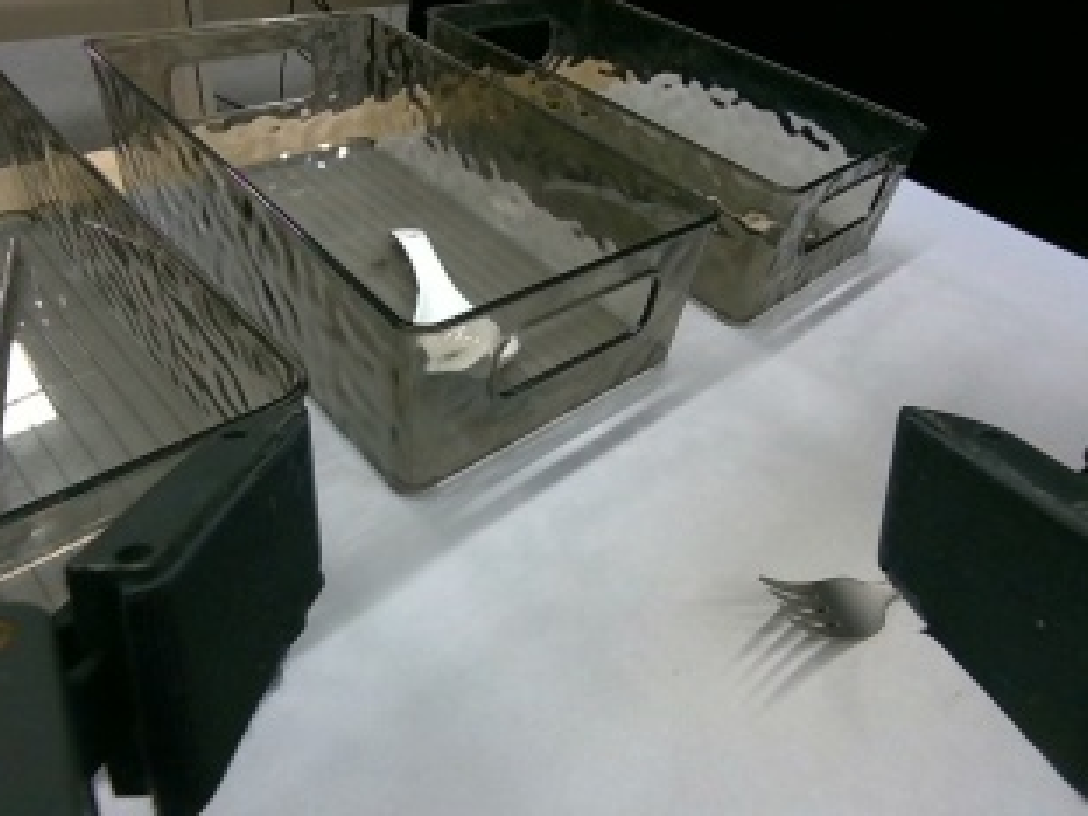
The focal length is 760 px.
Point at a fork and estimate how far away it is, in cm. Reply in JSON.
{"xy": [834, 607], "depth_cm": 25.9}
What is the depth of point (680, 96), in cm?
52.0
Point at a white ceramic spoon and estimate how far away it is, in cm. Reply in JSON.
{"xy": [463, 344], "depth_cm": 23.6}
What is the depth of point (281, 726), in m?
0.21
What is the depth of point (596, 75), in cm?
56.4
